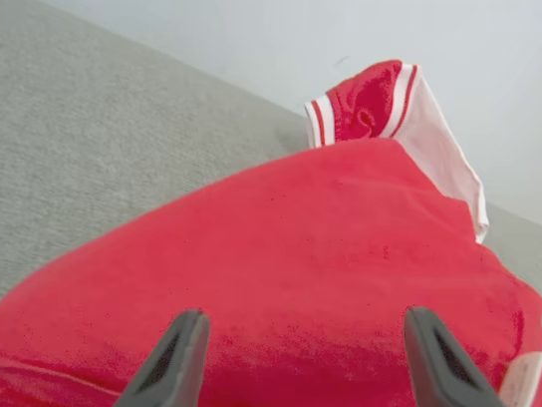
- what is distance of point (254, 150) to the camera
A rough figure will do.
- 29 centimeters.
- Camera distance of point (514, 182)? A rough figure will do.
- 77 centimeters.
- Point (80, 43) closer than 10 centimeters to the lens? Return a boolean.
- False
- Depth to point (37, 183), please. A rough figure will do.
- 19 centimeters.
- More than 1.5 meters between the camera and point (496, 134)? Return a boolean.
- False
